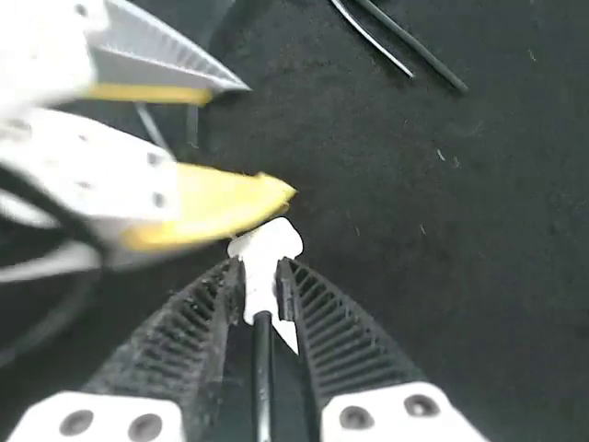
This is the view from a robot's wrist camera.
> Which is farther from the spot the photo was taken from, the point at (474, 290) or the point at (280, 312)?
point at (474, 290)
> What's the depth to the point at (436, 37) (mm)? Leave out the unit.
244
> Between the point at (474, 290) and the point at (473, 325), how far is it (mm)? Leave out the unit.
19
> Say the depth of the point at (287, 424). Give it in mm. Leave out the unit.
211
> Can you measure the point at (287, 424) to the point at (436, 37) (mm)? Leave out the unit.
228
> The point at (473, 325) is less than 100 mm from camera, true?
No
